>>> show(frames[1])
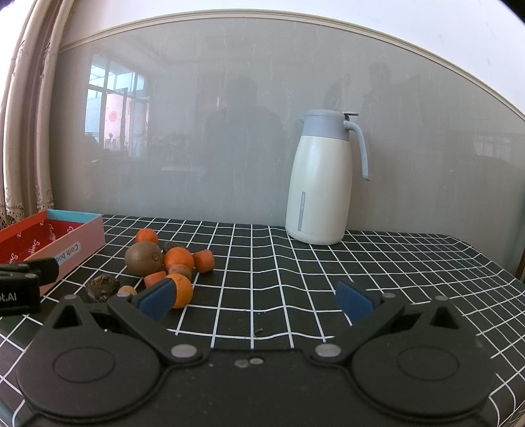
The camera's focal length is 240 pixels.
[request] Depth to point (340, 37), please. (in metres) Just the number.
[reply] 0.46
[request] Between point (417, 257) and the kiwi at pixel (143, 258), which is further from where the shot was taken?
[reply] point (417, 257)
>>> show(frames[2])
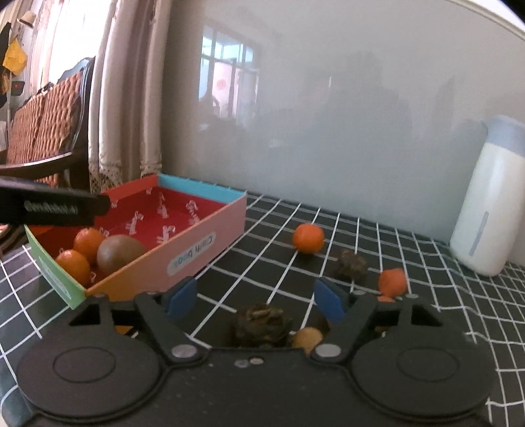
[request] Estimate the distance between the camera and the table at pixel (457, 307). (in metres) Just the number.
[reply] 0.21
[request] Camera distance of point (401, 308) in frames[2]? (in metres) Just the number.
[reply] 0.07
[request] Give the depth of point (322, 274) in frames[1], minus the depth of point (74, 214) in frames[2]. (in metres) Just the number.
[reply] 0.25
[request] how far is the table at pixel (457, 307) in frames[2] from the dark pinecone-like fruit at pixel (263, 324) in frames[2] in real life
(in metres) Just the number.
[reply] 0.24
